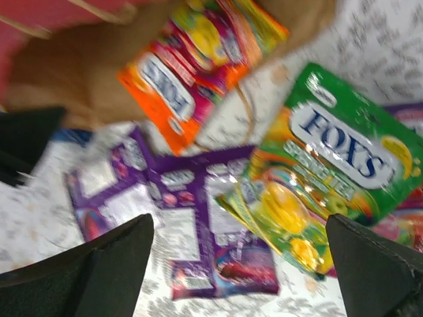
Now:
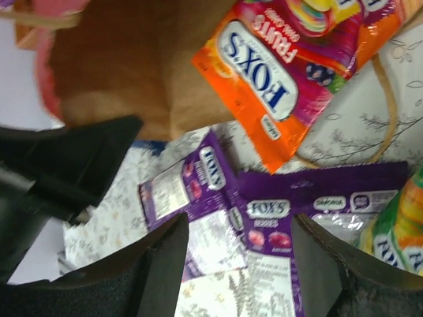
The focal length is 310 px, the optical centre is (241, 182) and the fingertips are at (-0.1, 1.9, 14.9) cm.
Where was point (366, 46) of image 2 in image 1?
[231, 80]
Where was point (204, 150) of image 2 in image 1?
[130, 142]
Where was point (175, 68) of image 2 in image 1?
[98, 77]
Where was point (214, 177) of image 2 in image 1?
[139, 161]
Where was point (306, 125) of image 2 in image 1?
[200, 124]
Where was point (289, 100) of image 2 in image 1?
[189, 109]
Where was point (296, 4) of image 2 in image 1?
[193, 50]
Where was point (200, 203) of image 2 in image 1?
[125, 180]
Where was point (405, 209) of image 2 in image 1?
[253, 162]
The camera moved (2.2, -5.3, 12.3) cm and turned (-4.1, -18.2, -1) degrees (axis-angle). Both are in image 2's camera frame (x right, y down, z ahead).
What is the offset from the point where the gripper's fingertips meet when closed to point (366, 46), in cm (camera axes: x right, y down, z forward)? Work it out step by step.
In image 1: (231, 80)
Lens distortion: too large to triangulate
Depth ≈ 17.7 cm
Right of the camera ≈ 7.3 cm
Down from the camera ≈ -7.9 cm
From the fingertips = (right, down, depth) − fingertips = (7.3, -7.9, 17.7) − (-0.1, 1.9, 14.9) = (7.4, -9.8, 2.8) cm
If I closed now, would that point be between the fingertips? no
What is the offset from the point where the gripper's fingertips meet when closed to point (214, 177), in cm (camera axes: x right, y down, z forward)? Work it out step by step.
In image 1: (139, 161)
Lens distortion: small
Corrected for the turn = (139, 161) rotated by (4.1, 18.2, 1) degrees = (241, 139)
Shift in y = 139 − 177 = -38 px
Pixels from centre = 139 − 182 = -43 px
Depth = (focal length × move down − pixels from centre × move ahead) ÷ shift = (310 × (-5.3) − (-43) × 12.3) ÷ (-38) = (-1643 − (-528.9)) ÷ (-38) = -1114.1 ÷ (-38) = 29.3 cm
Right of the camera = (x − centre x) × depth ÷ focal length = (214 − 241) × 29.3 ÷ 310 = -2.6 cm
Down from the camera = (y − centre y) × depth ÷ focal length = (177 − 182) × 29.3 ÷ 310 = -0.5 cm
From the fingertips = (right, down, depth) − fingertips = (-2.6, -0.5, 29.3) − (-0.1, 1.9, 14.9) = (-2.5, -2.4, 14.4) cm
If I closed now, would that point be between the fingertips? no
